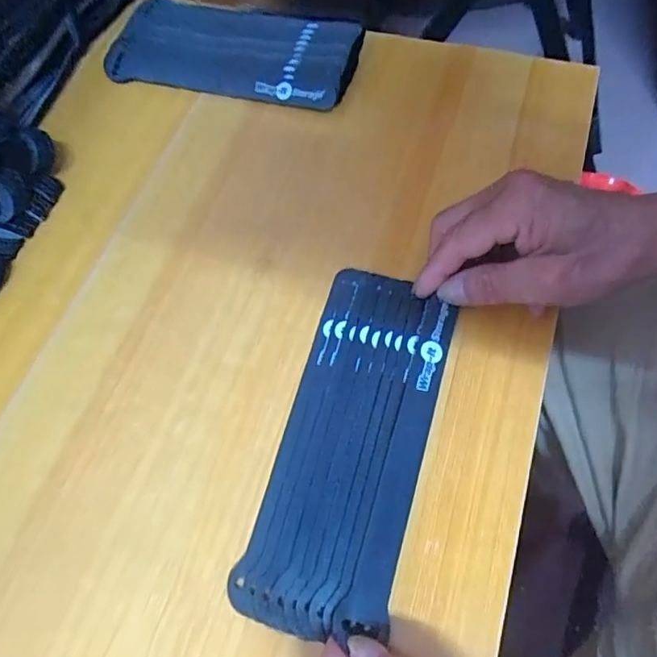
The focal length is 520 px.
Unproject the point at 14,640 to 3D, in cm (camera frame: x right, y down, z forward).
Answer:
(-16.2, 16.1, 27.0)

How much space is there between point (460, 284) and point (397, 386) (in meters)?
0.070

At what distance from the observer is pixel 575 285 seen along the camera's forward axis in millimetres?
272

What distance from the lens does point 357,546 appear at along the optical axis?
267 mm

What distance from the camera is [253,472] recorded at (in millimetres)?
302

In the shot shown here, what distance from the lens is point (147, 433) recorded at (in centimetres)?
31.6

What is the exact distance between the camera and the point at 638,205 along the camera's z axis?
276 mm

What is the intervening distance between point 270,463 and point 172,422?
0.067 m

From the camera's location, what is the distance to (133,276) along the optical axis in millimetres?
369

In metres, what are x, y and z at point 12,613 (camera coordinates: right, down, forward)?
(-0.167, 0.150, 0.276)

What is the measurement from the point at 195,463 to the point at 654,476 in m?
0.318

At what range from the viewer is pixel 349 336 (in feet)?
1.029

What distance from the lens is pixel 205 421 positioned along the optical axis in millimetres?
317

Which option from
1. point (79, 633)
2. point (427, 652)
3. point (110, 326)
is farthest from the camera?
point (110, 326)

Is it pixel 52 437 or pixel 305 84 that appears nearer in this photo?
pixel 52 437

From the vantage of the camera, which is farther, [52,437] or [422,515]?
[52,437]

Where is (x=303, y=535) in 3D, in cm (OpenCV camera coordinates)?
(-1.3, 10.8, 27.2)

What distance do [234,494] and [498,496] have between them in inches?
5.81

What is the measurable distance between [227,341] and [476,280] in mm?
160

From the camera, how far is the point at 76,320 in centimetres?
35.9

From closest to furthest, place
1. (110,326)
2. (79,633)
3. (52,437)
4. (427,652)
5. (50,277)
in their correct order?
(427,652), (79,633), (52,437), (110,326), (50,277)

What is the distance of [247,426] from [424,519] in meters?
0.115

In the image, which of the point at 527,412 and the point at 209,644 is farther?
the point at 527,412
